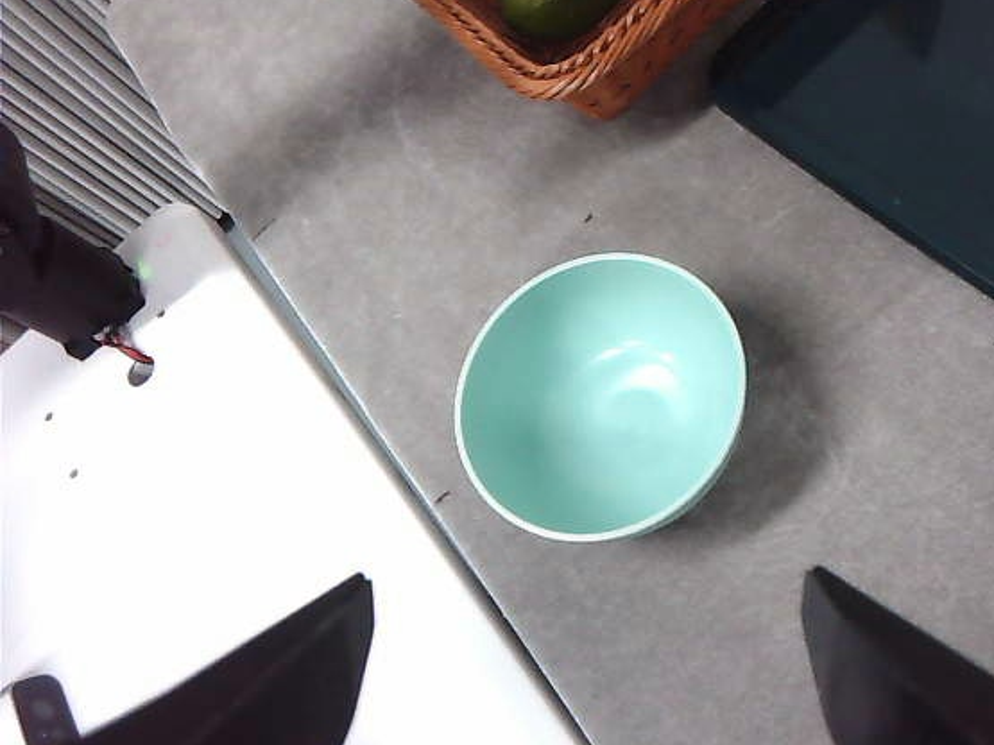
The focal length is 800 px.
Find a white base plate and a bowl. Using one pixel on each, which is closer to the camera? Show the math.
White base plate: at (215, 511), depth ~ 42.9 cm
Bowl: at (600, 396), depth ~ 37.1 cm
Comparison: 37.1 < 42.9
Answer: bowl
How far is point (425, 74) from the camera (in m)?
0.494
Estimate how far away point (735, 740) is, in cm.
30.7
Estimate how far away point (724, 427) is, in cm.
31.8
